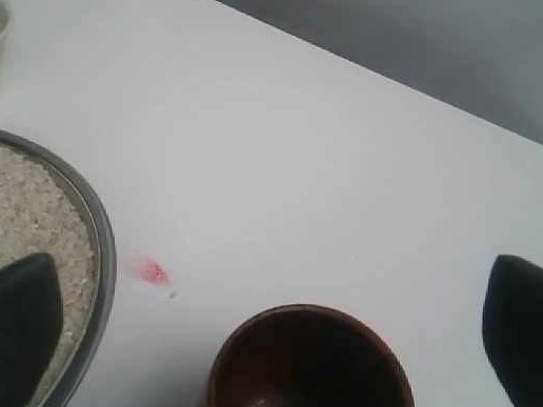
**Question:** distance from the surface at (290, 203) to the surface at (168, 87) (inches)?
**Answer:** About 5.9 in

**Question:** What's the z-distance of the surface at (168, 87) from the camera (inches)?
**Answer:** About 16.2 in

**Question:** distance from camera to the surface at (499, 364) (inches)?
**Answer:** About 4.0 in

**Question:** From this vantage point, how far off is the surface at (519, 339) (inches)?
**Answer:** About 3.8 in

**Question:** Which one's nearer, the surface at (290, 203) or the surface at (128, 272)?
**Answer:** The surface at (128, 272)

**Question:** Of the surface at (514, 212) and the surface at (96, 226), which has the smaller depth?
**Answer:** The surface at (96, 226)

